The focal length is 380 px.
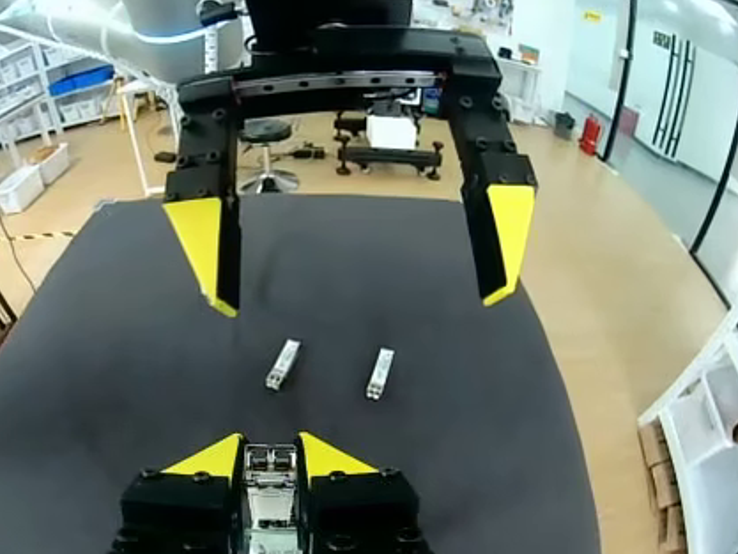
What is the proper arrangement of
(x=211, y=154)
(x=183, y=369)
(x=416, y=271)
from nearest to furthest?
(x=211, y=154)
(x=183, y=369)
(x=416, y=271)

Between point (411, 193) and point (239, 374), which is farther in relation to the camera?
point (411, 193)

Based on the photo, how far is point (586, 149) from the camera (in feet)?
11.92

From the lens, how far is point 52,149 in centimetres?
218.1

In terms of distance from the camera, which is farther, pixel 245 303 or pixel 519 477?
pixel 245 303

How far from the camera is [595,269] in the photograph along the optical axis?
75.40 inches

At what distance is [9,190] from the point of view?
1.73m

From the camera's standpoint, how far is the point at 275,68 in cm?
13.3

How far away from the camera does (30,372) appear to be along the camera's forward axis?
11.06 inches

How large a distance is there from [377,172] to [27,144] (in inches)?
165.39

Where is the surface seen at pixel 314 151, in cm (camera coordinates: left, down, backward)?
(36.4, -90.8, -256.7)

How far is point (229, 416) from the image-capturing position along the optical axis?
0.30 metres

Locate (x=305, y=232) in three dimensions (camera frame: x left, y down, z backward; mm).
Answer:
(88, -63, -517)

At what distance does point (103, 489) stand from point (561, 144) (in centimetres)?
446.1

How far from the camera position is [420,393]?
13.67 inches

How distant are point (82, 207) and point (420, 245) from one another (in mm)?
2396

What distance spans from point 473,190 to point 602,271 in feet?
7.40
